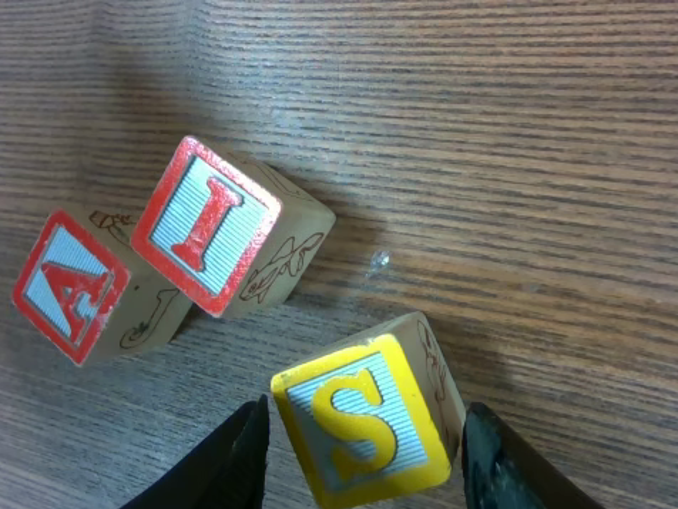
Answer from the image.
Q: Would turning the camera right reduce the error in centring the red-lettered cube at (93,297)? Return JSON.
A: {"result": "no"}
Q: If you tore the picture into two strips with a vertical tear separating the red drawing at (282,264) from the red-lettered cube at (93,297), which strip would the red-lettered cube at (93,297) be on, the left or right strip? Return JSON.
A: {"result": "left"}
